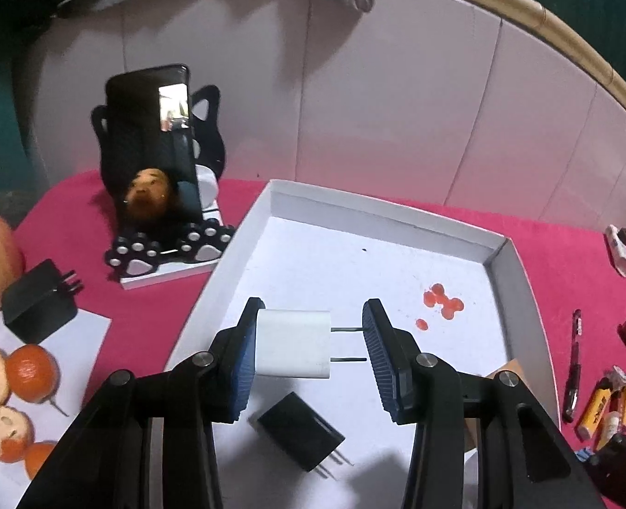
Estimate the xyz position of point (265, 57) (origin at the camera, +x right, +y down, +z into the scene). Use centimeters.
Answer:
(-4.5, -18.4, 21.9)

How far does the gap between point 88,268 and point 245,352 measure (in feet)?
0.715

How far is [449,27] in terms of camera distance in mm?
186

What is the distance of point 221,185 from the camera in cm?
30.7

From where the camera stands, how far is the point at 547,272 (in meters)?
0.273

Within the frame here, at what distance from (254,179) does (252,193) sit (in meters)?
0.025

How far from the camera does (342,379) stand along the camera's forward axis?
0.177m

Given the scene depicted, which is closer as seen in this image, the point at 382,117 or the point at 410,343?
the point at 410,343

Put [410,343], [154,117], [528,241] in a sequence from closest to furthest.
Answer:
[410,343]
[154,117]
[528,241]

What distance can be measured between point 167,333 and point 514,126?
413 millimetres

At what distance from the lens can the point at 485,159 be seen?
11.42 inches

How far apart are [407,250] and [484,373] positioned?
0.454 ft

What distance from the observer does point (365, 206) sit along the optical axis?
0.842 feet

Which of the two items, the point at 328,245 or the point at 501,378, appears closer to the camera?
the point at 501,378

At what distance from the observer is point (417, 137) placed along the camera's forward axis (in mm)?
279

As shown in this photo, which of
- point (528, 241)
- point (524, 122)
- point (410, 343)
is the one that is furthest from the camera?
point (528, 241)

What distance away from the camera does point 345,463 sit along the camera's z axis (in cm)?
13.7

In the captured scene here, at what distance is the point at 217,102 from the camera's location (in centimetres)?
21.4

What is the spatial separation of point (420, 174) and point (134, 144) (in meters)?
0.300

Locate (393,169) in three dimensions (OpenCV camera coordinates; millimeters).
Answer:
(93, -97, 308)

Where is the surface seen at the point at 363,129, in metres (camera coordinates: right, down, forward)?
(0.053, -0.130, 0.275)

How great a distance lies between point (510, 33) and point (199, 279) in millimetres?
396
